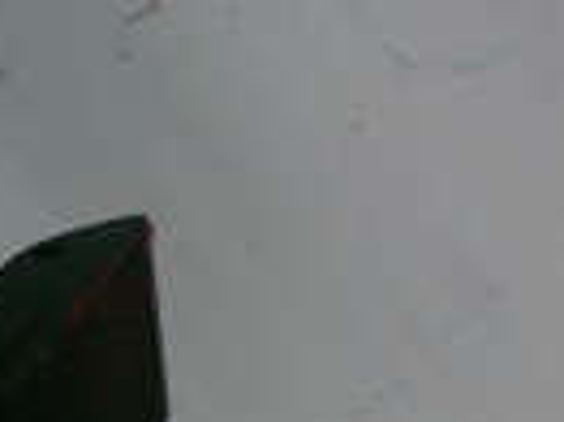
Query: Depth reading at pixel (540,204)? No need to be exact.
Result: ~31 cm
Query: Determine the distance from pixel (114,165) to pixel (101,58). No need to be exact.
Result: ~4 cm
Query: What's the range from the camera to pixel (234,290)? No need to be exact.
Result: ~33 cm
